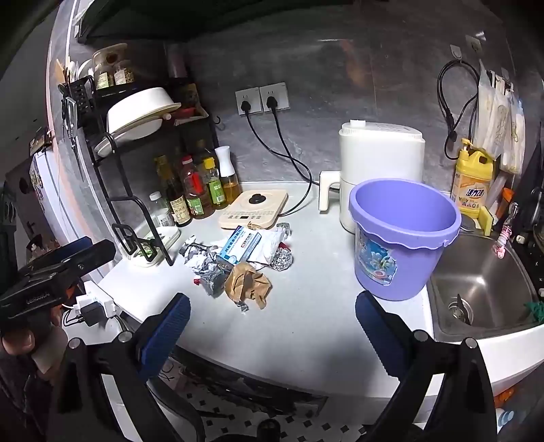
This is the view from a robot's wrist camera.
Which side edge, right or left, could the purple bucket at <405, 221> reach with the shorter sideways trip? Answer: right
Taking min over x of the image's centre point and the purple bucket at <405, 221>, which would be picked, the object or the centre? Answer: the centre
